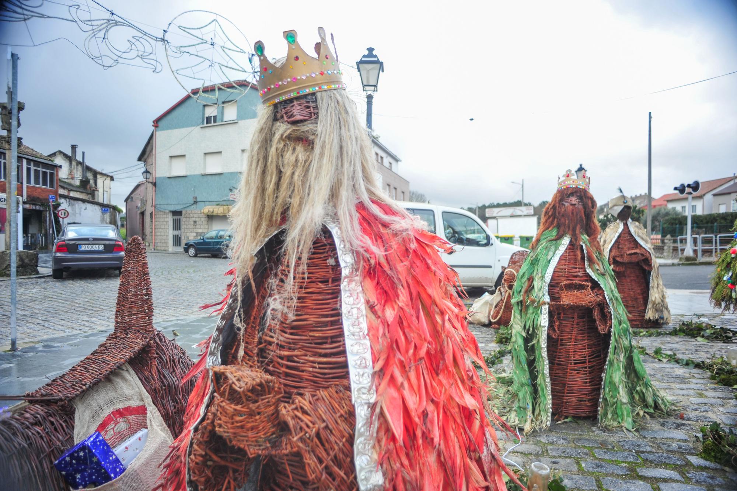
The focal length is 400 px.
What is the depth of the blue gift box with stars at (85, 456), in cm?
152.1
